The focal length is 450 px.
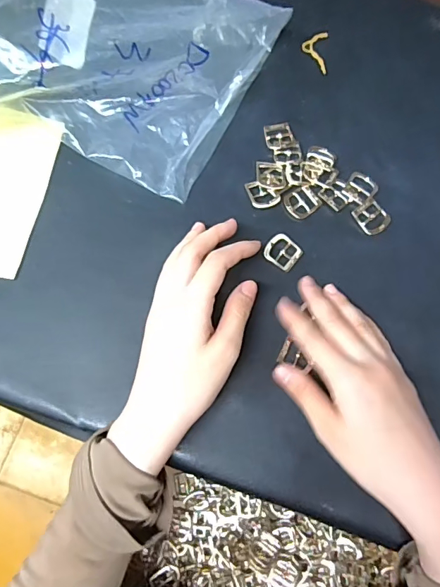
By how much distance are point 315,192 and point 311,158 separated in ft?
0.107

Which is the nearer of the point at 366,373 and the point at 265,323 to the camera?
the point at 366,373

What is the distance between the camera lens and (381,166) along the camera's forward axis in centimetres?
38.8

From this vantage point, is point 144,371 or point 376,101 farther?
point 376,101

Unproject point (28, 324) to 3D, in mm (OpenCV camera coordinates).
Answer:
(-151, 25, 351)

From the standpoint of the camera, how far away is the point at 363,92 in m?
0.409

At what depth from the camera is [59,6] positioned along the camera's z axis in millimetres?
341

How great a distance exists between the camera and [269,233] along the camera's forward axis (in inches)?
14.62

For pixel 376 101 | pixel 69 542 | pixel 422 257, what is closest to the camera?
pixel 69 542

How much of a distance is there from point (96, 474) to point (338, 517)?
0.172 meters

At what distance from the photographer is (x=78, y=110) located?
37.9 centimetres

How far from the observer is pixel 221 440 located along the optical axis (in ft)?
1.093

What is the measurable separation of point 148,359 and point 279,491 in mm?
136

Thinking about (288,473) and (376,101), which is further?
(376,101)

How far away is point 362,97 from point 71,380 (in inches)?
13.95

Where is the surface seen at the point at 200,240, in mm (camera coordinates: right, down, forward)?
(-14, -39, 327)

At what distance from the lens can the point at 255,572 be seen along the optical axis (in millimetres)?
432

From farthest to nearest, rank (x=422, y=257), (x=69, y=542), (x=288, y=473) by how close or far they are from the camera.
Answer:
(x=422, y=257) → (x=288, y=473) → (x=69, y=542)

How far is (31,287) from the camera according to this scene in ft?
1.177

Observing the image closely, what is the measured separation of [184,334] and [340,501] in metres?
0.163

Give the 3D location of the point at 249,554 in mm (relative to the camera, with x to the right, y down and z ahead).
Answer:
(30, 257, 439)

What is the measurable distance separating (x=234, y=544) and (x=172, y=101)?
42.4 cm

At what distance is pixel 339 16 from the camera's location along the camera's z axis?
1.395 feet
